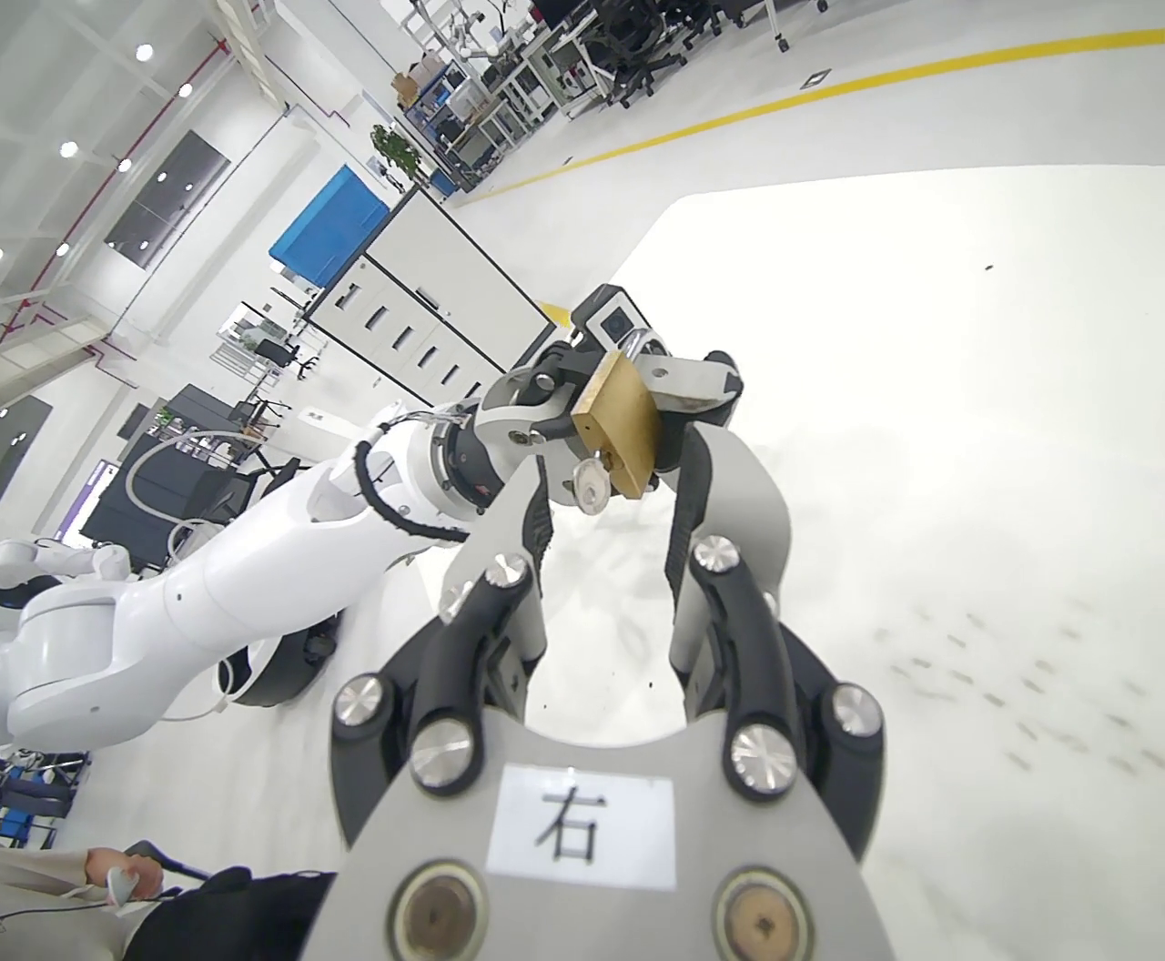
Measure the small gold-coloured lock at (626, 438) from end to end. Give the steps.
True size ~ 4.4 cm
Endpoints: (592, 374), (649, 479)
Size in pixels = sqrt((649 - 592)**2 + (479 - 374)**2) = 119 px
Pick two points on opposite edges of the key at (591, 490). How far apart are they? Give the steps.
True size ~ 1.9 cm
Endpoints: (584, 460), (598, 514)
Size in pixels = sqrt((598 - 584)**2 + (514 - 460)**2) = 56 px
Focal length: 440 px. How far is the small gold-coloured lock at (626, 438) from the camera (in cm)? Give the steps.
Depth = focal length * true size / size in pixels = 440 * 4.4 / 119 = 16.3 cm
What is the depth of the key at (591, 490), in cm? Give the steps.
Depth = focal length * true size / size in pixels = 440 * 1.9 / 56 = 14.9 cm
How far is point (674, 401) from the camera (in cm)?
16.3
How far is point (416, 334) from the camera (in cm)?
214.0
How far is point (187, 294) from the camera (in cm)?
474.5
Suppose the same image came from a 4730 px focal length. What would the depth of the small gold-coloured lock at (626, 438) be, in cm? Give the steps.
Depth = focal length * true size / size in pixels = 4730 * 4.4 / 119 = 174.9 cm
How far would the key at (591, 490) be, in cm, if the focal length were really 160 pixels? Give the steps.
Depth = focal length * true size / size in pixels = 160 * 1.9 / 56 = 5.4 cm
